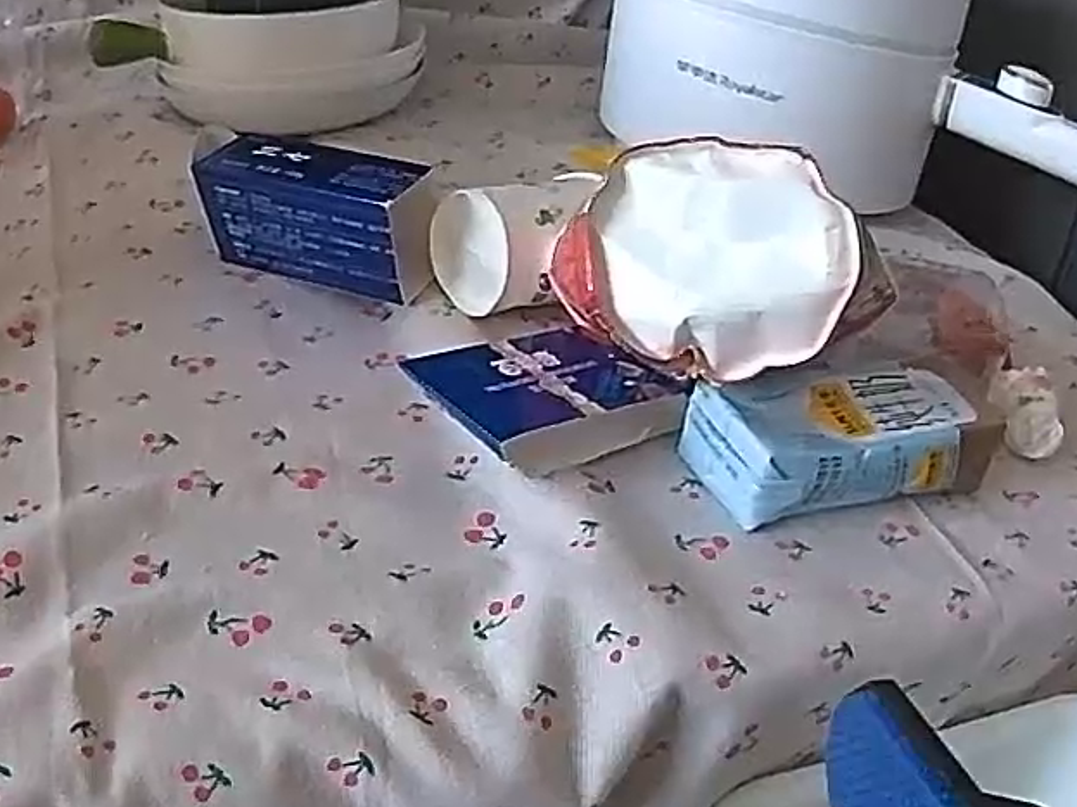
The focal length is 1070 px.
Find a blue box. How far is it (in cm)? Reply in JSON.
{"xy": [318, 213], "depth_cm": 43.3}
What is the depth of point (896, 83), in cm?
54.0
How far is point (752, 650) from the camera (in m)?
0.291
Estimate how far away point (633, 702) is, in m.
0.283
